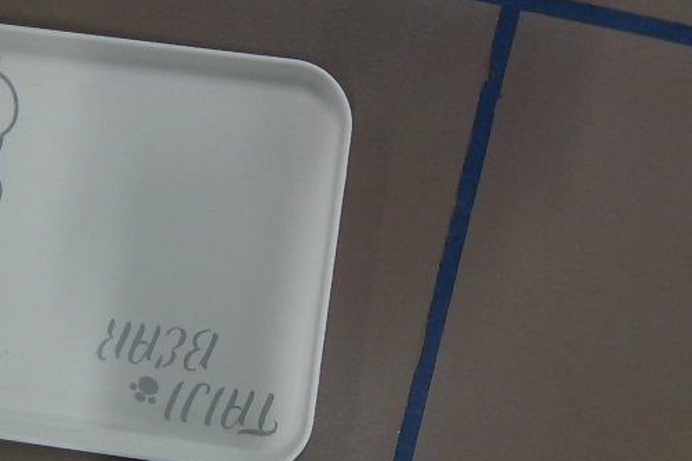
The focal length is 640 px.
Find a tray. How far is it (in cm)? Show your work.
Position in the image: (108, 211)
Edges: (68, 447), (118, 39)
Apparent span = √((118 - 68)² + (447 - 39)²) = 411 px
True span ≈ 22.4 cm
Depth = focal length × true span / apparent span = 640 × 22.4 / 411 = 34.9 cm
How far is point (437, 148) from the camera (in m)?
0.34
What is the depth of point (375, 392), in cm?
35.0
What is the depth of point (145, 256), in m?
0.35
